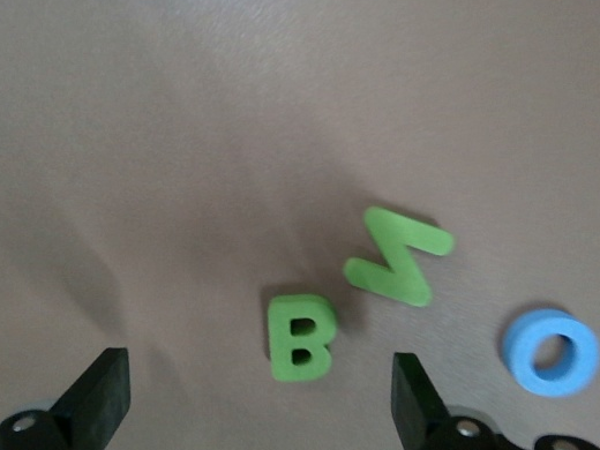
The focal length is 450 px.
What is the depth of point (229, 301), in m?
0.168
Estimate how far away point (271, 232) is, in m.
0.164
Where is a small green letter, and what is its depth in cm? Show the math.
Position in the image: (302, 321)
Edges: (302, 294), (302, 380)
Span in pixels = 380 − 294 = 86 px
Actual span ≈ 3.3 cm
Depth = focal length × actual span ÷ span in pixels = 450 × 3.3 ÷ 86 = 17.3 cm
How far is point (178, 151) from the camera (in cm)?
15.8
